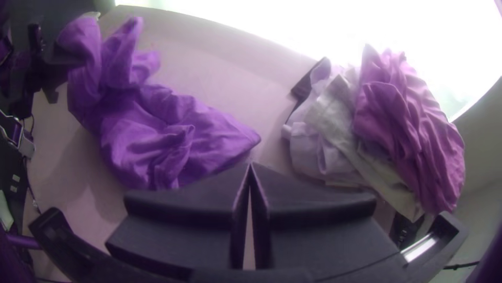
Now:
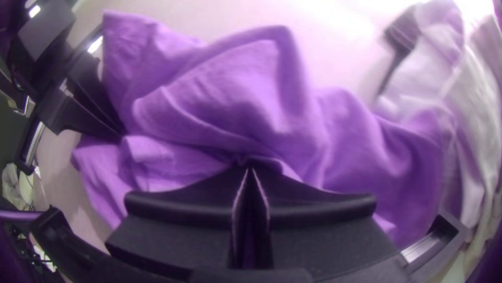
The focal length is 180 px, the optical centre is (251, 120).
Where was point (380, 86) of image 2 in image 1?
[285, 122]
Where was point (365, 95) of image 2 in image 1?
[278, 127]
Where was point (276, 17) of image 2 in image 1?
[231, 93]
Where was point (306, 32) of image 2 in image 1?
[247, 100]
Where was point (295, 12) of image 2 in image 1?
[240, 89]
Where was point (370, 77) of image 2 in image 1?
[280, 118]
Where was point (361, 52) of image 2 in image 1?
[275, 106]
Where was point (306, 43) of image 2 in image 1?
[247, 107]
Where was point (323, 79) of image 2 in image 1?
[256, 123]
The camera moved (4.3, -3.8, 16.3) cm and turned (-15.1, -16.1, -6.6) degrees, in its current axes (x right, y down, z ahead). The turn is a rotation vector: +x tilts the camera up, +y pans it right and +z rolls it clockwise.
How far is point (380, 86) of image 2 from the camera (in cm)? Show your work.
Same point in image 1: (285, 122)
Lens distortion: too large to triangulate
Estimated depth ~ 13.0 cm
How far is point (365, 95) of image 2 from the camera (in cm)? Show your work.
Same point in image 1: (278, 127)
Lens distortion: too large to triangulate
Estimated depth ~ 13.1 cm
